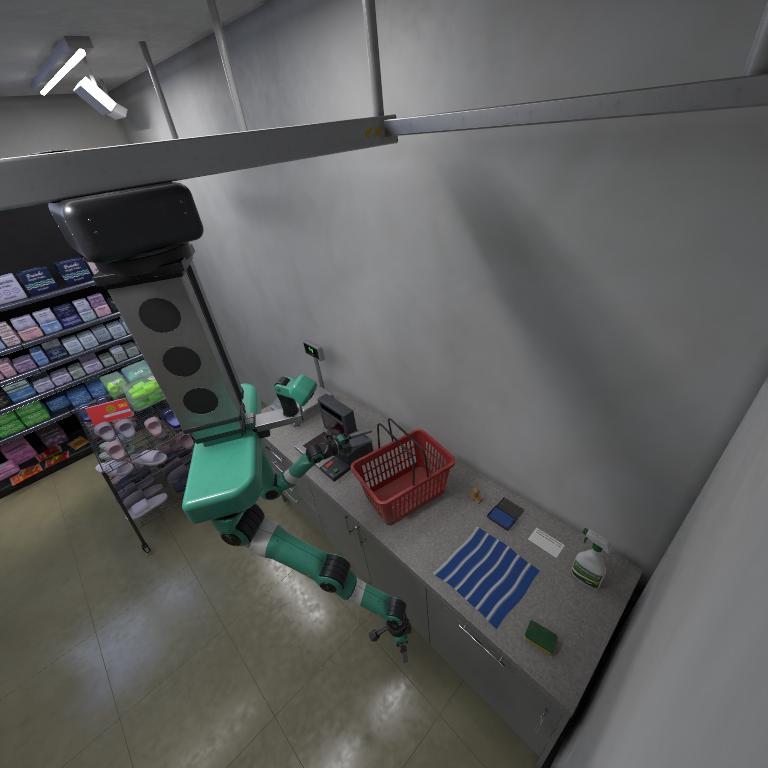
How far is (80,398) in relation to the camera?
3594 millimetres

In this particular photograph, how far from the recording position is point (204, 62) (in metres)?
2.053

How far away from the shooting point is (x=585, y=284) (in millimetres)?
1152

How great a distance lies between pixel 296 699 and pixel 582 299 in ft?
7.766

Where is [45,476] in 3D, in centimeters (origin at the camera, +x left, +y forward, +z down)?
(323.3, 360.5, 88.3)

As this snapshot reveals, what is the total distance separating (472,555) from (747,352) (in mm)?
1173

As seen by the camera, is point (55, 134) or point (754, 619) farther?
point (55, 134)

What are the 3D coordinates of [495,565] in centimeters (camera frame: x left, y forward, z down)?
(-46.1, 156.1, 75.1)

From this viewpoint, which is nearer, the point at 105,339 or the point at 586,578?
the point at 586,578

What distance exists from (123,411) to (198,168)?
274.0cm

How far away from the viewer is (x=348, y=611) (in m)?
2.337

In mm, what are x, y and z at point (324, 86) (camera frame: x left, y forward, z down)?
(241, 1529, -1206)

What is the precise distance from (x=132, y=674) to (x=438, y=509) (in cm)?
204.9

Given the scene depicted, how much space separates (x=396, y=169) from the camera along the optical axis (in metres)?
1.462

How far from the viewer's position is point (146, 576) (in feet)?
8.735

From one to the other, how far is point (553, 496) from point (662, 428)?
61.0 cm

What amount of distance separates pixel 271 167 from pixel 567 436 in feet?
6.569

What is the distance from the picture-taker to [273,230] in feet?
7.703

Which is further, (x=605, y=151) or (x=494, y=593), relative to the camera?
(x=494, y=593)

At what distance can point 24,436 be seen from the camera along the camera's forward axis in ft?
12.251

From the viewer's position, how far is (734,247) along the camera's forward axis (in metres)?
0.875

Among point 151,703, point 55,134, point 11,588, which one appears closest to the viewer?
point 151,703

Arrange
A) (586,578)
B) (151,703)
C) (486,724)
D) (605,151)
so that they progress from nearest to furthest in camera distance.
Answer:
(605,151)
(586,578)
(486,724)
(151,703)
